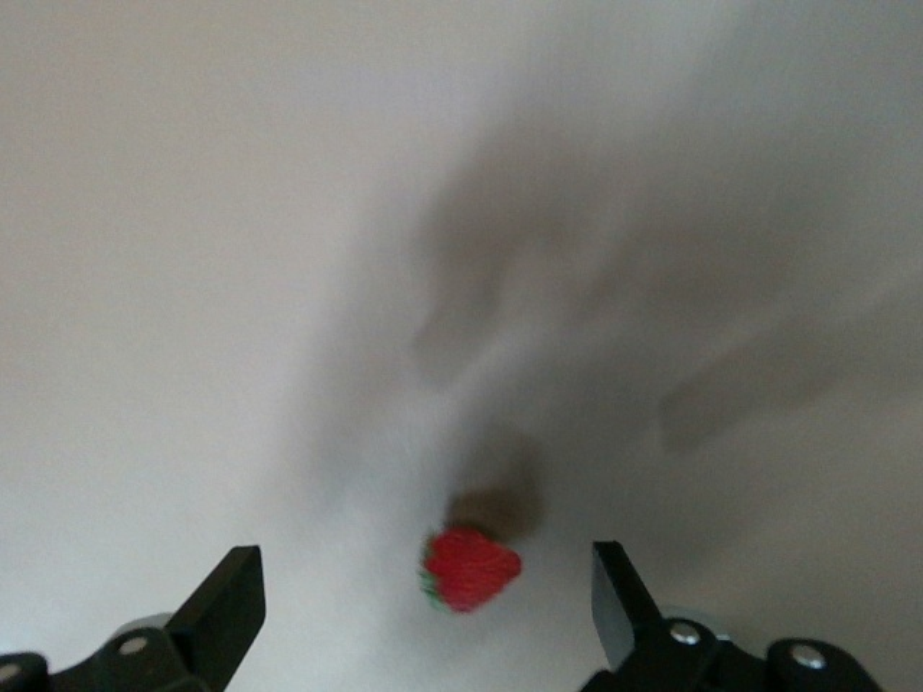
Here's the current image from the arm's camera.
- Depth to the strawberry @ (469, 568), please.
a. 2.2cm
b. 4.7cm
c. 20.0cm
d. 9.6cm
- c
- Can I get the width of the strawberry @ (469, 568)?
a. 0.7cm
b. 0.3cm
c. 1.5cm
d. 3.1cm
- d
